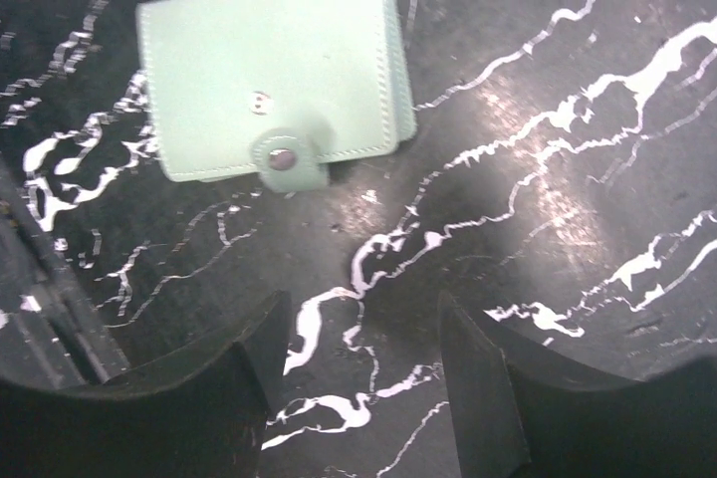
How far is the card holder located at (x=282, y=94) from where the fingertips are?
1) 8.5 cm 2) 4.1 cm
1
